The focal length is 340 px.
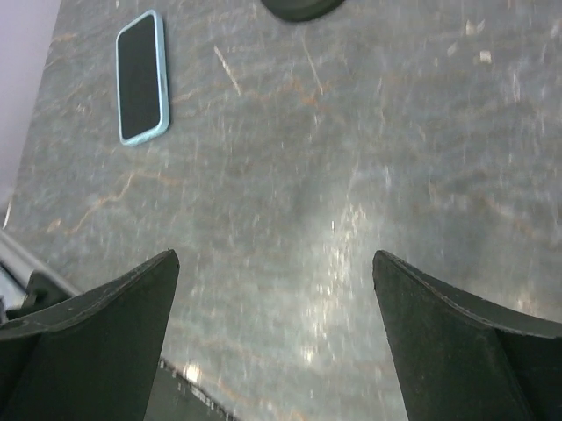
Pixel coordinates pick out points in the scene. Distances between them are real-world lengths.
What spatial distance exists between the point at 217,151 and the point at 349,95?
0.142 m

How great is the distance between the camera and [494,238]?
8.99 inches

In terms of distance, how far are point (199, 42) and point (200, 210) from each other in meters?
0.186

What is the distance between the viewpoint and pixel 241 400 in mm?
314

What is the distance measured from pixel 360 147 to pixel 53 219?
0.449 metres

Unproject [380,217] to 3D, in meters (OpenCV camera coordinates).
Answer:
(0.079, 0.005, 0.266)

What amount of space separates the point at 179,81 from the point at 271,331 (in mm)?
287

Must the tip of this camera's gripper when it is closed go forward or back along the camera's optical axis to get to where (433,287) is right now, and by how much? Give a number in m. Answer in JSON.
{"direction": "back", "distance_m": 0.049}

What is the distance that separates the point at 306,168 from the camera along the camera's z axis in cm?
30.0

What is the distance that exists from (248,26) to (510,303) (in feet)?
1.080

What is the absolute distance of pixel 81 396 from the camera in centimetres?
7.7

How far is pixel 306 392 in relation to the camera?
0.933 ft

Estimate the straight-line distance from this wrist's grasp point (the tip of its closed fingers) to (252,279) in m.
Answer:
0.176

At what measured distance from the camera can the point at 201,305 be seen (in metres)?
0.345

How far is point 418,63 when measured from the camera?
10.28 inches

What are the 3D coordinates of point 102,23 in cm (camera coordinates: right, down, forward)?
(-24.4, -25.9, 46.7)

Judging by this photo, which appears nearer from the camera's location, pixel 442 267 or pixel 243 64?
pixel 442 267

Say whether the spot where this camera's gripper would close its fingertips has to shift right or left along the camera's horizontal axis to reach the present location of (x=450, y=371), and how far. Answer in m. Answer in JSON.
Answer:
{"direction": "right", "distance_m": 0.044}

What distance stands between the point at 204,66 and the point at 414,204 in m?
0.262

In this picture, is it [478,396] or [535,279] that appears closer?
[478,396]

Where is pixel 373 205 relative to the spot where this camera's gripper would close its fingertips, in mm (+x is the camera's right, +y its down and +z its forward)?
(76, -25, 121)

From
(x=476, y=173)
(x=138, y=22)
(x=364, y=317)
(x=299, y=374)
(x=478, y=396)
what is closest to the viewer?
(x=478, y=396)

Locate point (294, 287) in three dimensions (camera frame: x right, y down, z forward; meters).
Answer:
(0.013, 0.066, 0.297)

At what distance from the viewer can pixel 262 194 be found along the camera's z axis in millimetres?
320

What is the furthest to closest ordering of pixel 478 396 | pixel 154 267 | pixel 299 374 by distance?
pixel 299 374 → pixel 154 267 → pixel 478 396

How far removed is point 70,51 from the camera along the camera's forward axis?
0.500 metres

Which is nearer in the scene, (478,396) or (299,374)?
(478,396)
